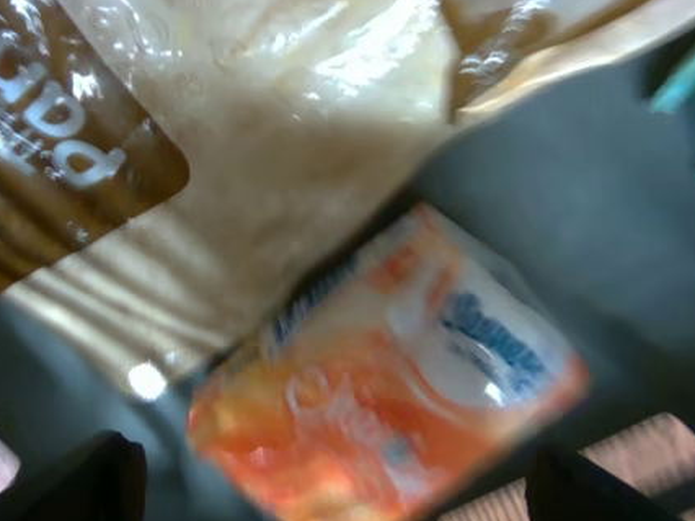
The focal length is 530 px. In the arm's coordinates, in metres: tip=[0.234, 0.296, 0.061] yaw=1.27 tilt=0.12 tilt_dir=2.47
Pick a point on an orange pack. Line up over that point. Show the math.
Orange pack: pixel (410, 369)
Where the gripper would land: (321, 415)
Error right in the image ≈ 0.017 m
Error up in the image ≈ 0.012 m
Image right, in the arm's axes = (cos(yaw), sin(yaw)) = (cos(1.27), sin(1.27)) = (0.296, 0.955)
Image up, in the arm's axes = (-sin(yaw), cos(yaw)) = (-0.955, 0.296)
Move = error right * image right + error up * image up = 0.017 * (0.296, 0.955) + 0.012 * (-0.955, 0.296) = (-0.006, 0.020) m
Target = tip + move = (0.234, 0.296) + (-0.006, 0.020) = (0.228, 0.316) m
Length of the move = sqrt((-0.006)^2 + 0.020^2) = 0.021 m
Already lined up (within 0.02 m)? 0.021 >= 0.02, so no
